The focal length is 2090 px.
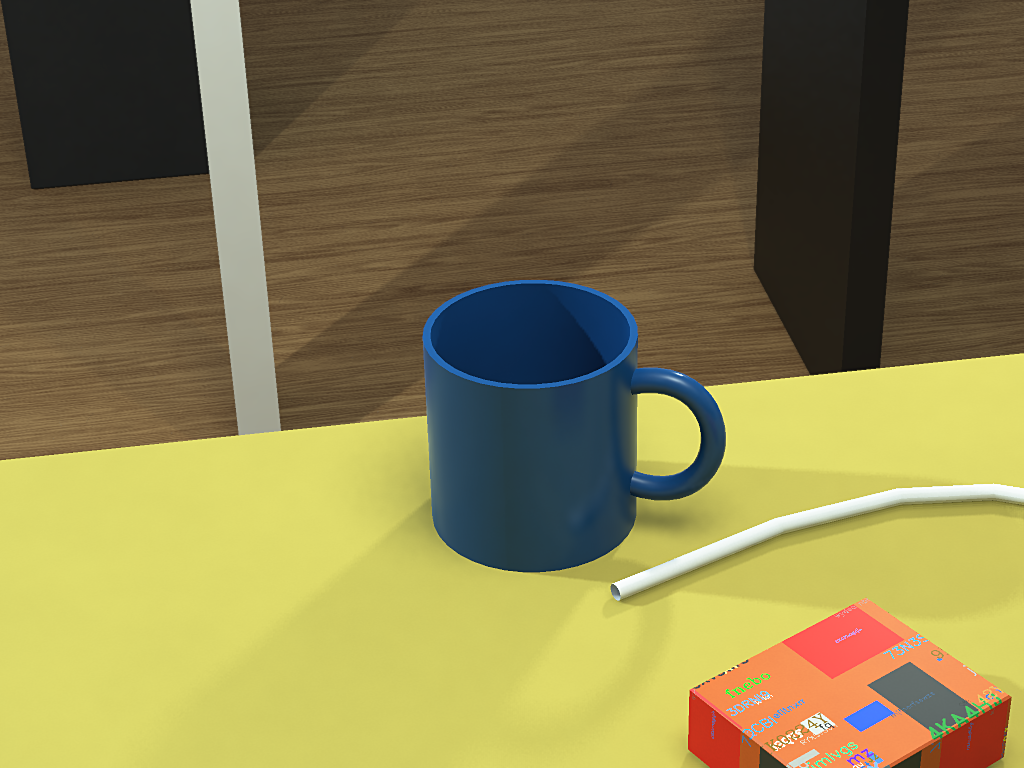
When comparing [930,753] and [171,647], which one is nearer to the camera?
[930,753]

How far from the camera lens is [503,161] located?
2847 millimetres

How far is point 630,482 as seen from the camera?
2.734ft

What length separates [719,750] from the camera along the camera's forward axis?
2.350 feet

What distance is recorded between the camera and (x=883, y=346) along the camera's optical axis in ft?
7.897

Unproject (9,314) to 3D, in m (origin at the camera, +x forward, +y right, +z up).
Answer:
(2.520, -0.606, 0.084)

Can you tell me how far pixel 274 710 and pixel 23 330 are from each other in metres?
1.808

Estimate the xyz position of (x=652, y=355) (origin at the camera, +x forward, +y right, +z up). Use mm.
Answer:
(2403, 161, 33)

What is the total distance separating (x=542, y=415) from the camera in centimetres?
78.6

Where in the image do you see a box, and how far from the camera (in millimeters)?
(849,702), 710 millimeters

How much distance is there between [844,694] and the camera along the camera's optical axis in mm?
714

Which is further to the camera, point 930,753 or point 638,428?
point 638,428

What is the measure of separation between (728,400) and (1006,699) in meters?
0.250

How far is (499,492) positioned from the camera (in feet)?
2.648

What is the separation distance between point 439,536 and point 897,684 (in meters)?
0.211

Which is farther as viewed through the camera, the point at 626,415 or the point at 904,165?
the point at 904,165

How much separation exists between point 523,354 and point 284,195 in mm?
1948

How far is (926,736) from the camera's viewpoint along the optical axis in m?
0.695
